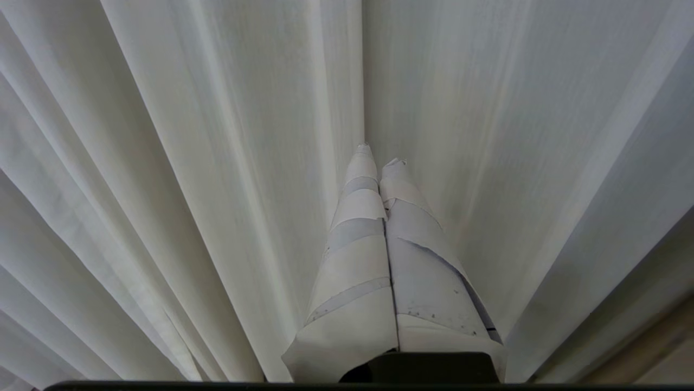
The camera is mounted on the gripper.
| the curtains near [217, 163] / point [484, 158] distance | 13 inches |
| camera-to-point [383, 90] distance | 15 inches |
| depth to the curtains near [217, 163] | 17 inches |
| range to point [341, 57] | 13 inches |
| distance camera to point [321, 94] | 15 inches |
